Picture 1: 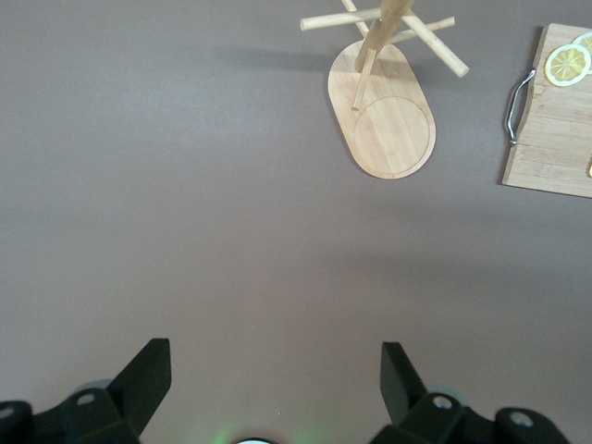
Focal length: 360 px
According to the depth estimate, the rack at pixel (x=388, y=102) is 554 mm from the camera.
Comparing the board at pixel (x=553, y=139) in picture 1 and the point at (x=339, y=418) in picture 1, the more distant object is the point at (x=339, y=418) in picture 1.
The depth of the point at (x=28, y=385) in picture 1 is 690 mm.
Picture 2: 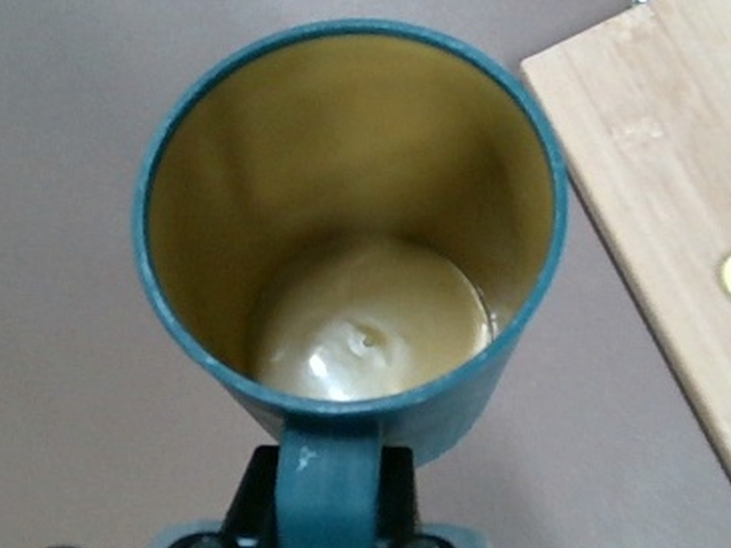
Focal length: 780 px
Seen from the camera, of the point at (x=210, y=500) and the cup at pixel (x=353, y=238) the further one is the point at (x=210, y=500).
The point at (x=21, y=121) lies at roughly 388 mm from the camera.
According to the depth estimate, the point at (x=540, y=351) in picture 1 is 641 mm from the camera.
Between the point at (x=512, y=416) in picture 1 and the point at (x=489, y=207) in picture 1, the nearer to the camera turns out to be the point at (x=512, y=416) in picture 1.
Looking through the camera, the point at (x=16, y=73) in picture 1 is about 572 mm away.
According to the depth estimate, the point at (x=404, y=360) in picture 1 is 132 mm from the camera.
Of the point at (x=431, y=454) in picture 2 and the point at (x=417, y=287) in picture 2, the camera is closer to the point at (x=431, y=454) in picture 2.
